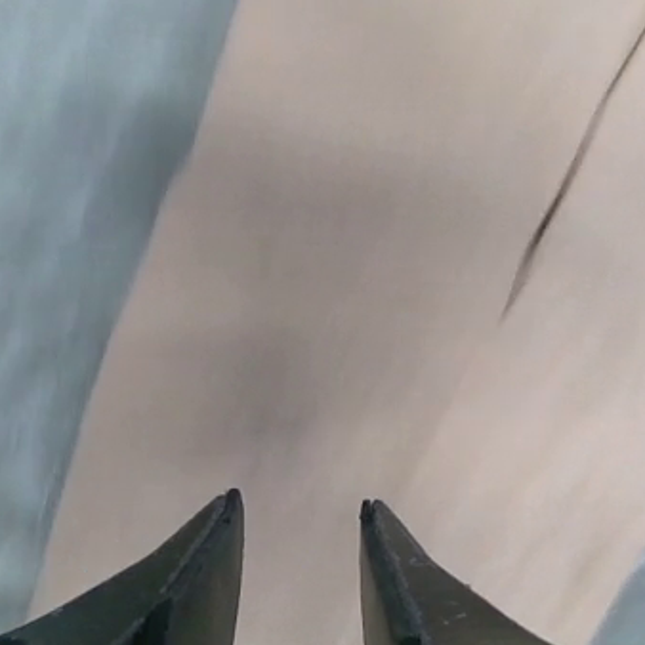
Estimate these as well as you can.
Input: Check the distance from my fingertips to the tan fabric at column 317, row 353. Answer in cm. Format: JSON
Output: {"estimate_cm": 7.0}
